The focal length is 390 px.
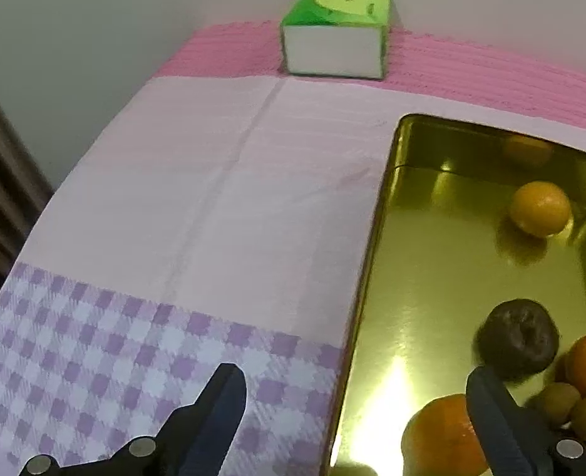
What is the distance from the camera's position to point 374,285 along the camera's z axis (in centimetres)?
21.4

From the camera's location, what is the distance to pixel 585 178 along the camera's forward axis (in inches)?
8.40

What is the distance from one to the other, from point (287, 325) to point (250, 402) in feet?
0.152

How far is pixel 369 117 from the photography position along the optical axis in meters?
0.309

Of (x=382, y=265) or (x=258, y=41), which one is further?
(x=258, y=41)

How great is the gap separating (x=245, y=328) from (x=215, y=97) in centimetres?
24.0

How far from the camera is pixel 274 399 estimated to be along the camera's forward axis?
0.183m

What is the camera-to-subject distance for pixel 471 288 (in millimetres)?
206

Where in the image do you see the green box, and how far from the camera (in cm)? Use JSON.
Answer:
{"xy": [337, 32], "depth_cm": 31.4}

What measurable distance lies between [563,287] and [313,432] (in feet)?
0.572

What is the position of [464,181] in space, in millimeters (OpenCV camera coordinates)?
(120, -42, 254)

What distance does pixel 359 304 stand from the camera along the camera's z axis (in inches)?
6.22

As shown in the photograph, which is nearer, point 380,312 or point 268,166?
point 380,312

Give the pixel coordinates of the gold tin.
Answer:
[372, 283]

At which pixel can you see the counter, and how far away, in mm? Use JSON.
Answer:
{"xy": [203, 195], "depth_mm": 272}

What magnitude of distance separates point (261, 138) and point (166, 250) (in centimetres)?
11.9

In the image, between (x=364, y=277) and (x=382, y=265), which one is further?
(x=382, y=265)

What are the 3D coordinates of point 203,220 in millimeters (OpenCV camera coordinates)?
(-61, -12, 258)

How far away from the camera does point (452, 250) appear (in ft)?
0.727

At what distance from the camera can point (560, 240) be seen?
21.6cm
